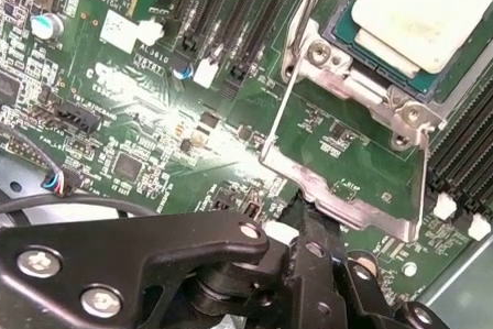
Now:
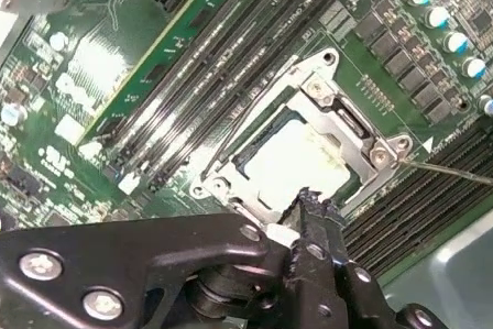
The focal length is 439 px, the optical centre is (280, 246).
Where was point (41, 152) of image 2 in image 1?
[90, 74]
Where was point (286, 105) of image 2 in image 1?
out of view
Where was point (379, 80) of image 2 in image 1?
out of view
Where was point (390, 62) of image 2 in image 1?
out of view
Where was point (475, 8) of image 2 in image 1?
out of view
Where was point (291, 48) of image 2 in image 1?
out of view
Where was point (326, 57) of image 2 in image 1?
out of view
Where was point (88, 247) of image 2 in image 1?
on the gripper
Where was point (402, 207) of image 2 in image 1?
out of view
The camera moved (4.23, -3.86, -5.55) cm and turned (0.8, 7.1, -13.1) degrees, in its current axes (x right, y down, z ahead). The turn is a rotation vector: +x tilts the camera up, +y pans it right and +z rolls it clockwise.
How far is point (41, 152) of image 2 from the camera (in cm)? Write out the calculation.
Match in image 1: (90, 74)
Lens distortion: small
Corrected for the turn = (90, 74) rotated by (-0.8, -7.1, 13.1) degrees = (70, 24)
Disparity in y = 24 - 152 = -128 px
Pixels from centre = 24 - 246 = -222 px
Depth = (focal length * move down - pixels from centre * move ahead) / disparity = (439 * (-3.86) - (-222) * (-5.55)) / (-128) = (-1694.54 - 1232.1) / (-128) = -2926.64 / (-128) = 22.9 cm
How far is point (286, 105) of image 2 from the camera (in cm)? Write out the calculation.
Match in image 1: out of view, so can't triangulate
Estimated depth ~ 20.6 cm
